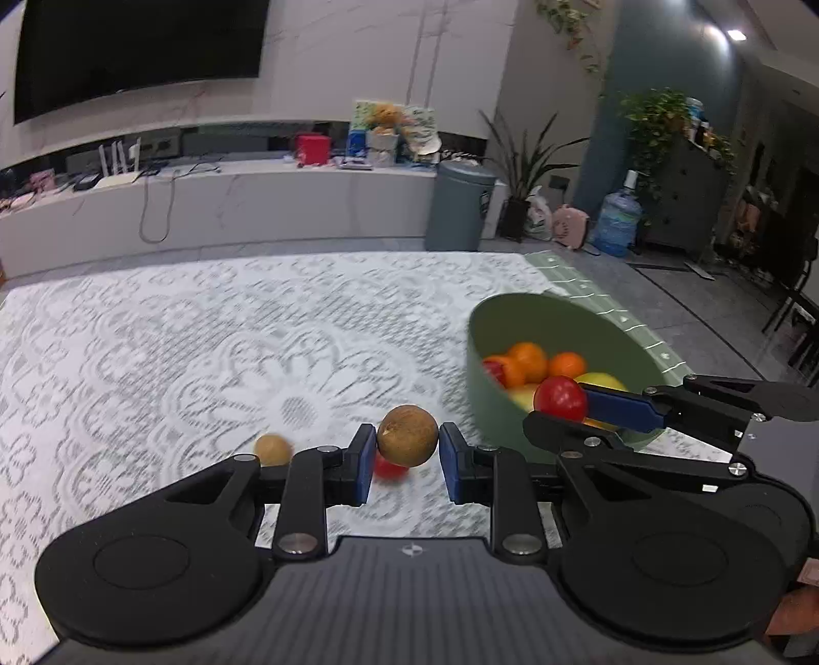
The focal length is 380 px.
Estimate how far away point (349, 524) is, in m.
0.235
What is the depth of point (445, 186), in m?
1.462
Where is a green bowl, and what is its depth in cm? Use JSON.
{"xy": [507, 319], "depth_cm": 36.4}
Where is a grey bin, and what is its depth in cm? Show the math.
Position in the image: (461, 195)
Endpoints: (431, 203), (486, 213)
Span in the image = √((486 − 431)² + (213 − 203)²) = 56 px
Physical span ≈ 23.4 cm
Depth = focal length × physical span ÷ span in the image = 380 × 23.4 ÷ 56 = 158.8 cm
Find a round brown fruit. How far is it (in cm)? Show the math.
Position in the image: (408, 430)
Endpoints: (407, 405), (407, 466)
Span in the image = 466 − 405 = 61 px
Physical span ≈ 2.5 cm
Depth = focal length × physical span ÷ span in the image = 380 × 2.5 ÷ 61 = 15.6 cm
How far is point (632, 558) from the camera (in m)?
0.049
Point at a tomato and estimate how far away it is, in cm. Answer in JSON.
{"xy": [558, 398], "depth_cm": 17.6}
